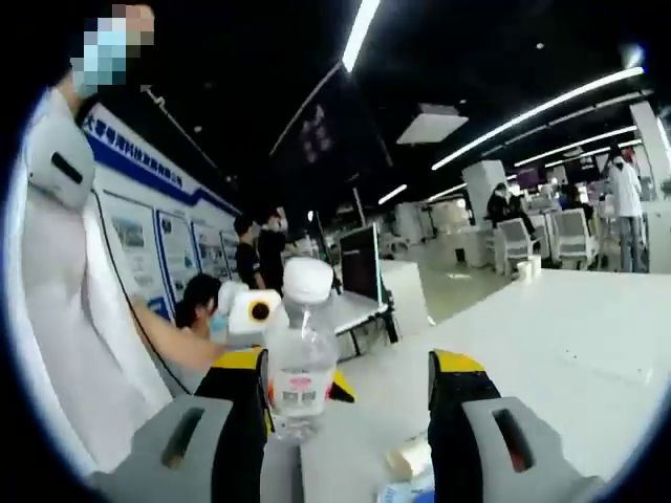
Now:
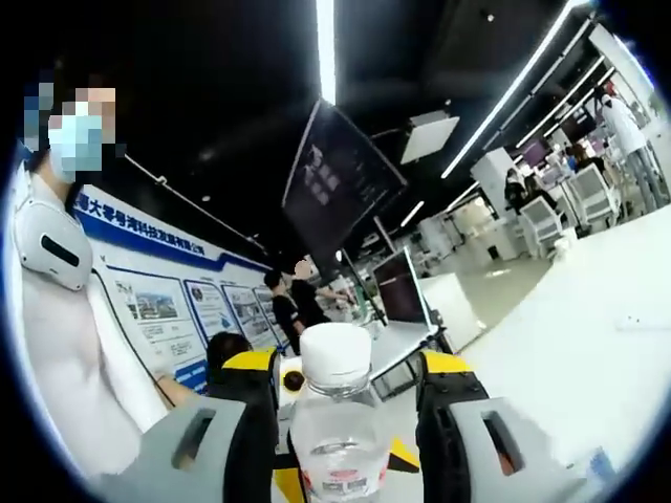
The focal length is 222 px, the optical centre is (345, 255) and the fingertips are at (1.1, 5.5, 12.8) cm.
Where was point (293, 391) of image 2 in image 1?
[261, 319]
